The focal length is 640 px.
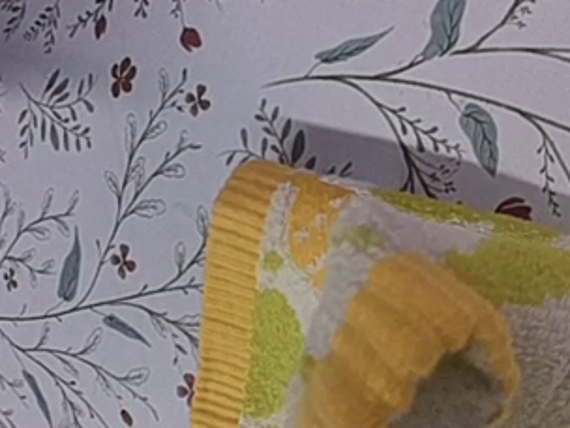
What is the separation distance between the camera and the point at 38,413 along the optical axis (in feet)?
0.99

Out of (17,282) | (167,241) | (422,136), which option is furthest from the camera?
(17,282)

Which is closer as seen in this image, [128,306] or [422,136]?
[422,136]

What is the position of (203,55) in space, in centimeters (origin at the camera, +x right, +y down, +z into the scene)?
(-3.2, -6.2, 24.6)

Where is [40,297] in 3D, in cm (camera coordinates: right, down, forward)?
(-12.1, 4.0, 29.8)

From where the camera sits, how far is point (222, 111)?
0.790 ft

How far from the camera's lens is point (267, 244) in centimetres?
19.8

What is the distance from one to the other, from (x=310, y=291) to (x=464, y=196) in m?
0.06

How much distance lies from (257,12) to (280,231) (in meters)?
0.09

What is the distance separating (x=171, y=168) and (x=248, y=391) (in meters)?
0.09

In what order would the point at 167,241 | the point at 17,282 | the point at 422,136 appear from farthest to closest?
the point at 17,282 > the point at 167,241 > the point at 422,136

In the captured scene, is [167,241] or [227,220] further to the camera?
[167,241]

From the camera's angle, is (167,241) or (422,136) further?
(167,241)

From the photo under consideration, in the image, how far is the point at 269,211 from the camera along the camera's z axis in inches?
7.78

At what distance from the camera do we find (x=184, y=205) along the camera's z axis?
25.0 cm

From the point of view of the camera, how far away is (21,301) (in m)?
0.31

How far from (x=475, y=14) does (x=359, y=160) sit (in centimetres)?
6.2

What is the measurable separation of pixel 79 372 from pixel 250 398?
0.11 meters

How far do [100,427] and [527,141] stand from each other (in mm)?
220

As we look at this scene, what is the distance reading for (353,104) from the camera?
213mm

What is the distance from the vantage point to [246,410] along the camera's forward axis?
0.22m

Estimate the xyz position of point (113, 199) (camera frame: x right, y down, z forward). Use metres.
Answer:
(-0.074, -0.006, 0.270)

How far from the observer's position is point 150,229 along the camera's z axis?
259 millimetres
